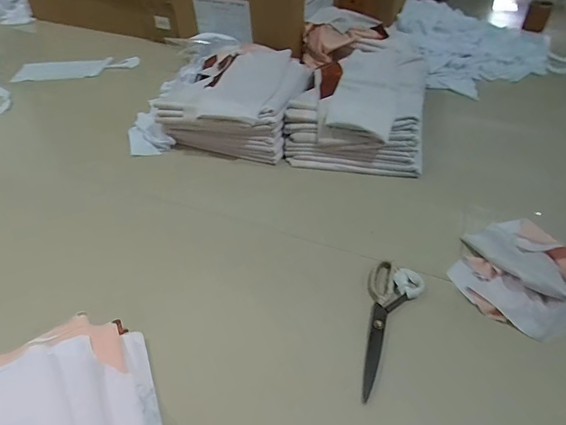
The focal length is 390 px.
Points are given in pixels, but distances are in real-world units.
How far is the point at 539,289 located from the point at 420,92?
502 millimetres

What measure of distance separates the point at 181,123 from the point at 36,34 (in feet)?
4.069

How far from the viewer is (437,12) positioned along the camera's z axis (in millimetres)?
1207

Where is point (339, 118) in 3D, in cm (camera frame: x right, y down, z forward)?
(12.0, -19.9, 83.7)

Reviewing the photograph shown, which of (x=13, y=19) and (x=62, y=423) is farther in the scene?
(x=13, y=19)

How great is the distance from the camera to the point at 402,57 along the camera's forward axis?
94.9 centimetres

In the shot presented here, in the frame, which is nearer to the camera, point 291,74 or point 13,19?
point 291,74

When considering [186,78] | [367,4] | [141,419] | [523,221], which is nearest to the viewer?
[141,419]

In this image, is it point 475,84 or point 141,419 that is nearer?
point 141,419

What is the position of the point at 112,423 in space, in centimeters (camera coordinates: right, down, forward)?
(-18.3, 22.7, 42.4)

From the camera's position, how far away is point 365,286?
65.2 centimetres

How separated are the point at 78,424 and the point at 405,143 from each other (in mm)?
716

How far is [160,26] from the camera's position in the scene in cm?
135.0

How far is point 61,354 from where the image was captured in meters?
0.456

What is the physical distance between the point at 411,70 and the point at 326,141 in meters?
0.285

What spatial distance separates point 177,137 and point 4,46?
50.17 inches

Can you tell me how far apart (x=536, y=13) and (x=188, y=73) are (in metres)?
1.115

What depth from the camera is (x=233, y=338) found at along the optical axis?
0.629m

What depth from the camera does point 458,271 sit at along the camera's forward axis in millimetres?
675

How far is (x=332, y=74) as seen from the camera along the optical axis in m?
0.961

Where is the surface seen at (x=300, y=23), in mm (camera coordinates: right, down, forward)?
(51, -534, 1112)

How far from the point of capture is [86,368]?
18.14 inches

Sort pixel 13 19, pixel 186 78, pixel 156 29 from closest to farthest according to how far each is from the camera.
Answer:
pixel 186 78, pixel 156 29, pixel 13 19
